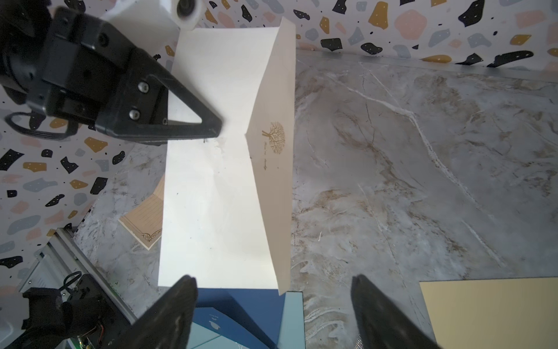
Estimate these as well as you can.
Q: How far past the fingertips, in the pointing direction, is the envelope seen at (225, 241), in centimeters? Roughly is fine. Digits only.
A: 6
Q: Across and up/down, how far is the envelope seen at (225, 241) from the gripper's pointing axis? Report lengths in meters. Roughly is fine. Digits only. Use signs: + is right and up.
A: (-0.04, -0.03)
